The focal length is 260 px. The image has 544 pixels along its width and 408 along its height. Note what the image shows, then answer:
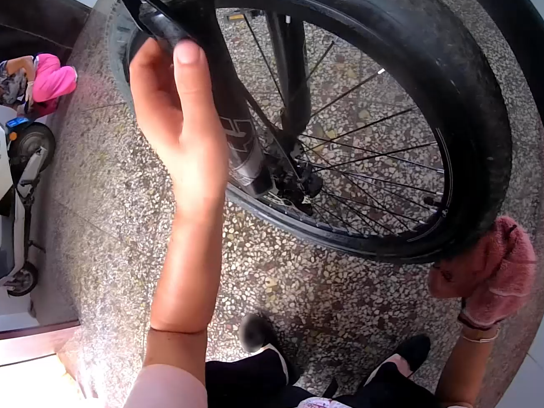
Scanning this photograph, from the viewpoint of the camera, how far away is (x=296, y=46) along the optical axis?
0.236 metres

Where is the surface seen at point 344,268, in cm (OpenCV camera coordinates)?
(17.9, 15.6, 59.8)

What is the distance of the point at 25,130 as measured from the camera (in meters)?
1.057

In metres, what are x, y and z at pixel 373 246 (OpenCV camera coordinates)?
(0.192, 0.078, 0.453)

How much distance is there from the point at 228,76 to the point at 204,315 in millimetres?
240

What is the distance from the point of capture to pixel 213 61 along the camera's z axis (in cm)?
15.1

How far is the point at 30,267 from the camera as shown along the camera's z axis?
1319 millimetres

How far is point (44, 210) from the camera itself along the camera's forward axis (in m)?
1.338

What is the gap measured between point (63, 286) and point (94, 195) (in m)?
0.767

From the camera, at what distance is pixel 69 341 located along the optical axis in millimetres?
1181

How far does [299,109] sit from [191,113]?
19.1cm

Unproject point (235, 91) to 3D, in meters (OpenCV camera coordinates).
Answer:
(-0.026, -0.083, 0.176)

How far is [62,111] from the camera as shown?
1.306 metres

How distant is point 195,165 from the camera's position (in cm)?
15.8

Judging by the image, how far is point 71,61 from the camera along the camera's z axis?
1576 mm

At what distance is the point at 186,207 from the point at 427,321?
62.3 cm
